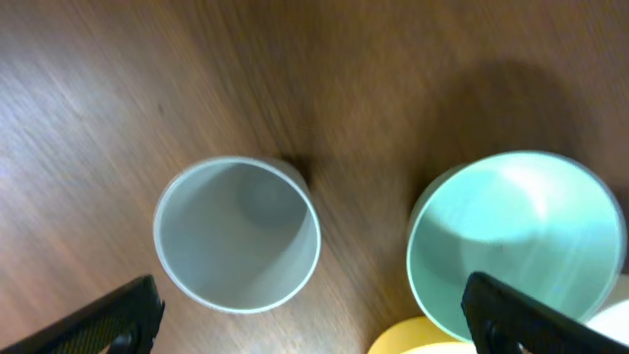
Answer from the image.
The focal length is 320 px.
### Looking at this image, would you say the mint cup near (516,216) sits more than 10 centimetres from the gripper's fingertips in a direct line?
Yes.

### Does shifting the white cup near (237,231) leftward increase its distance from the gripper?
Yes.

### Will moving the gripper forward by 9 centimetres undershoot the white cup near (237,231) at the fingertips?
Yes.

